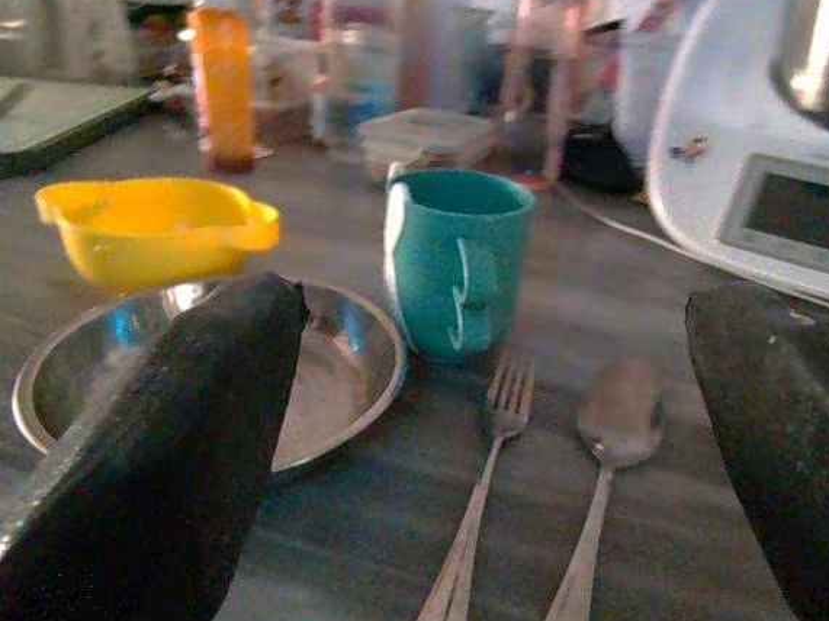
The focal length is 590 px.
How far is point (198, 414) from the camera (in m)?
0.06
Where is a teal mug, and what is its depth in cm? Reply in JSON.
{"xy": [456, 227], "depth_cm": 27.3}
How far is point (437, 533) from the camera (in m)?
0.22
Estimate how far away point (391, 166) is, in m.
0.55
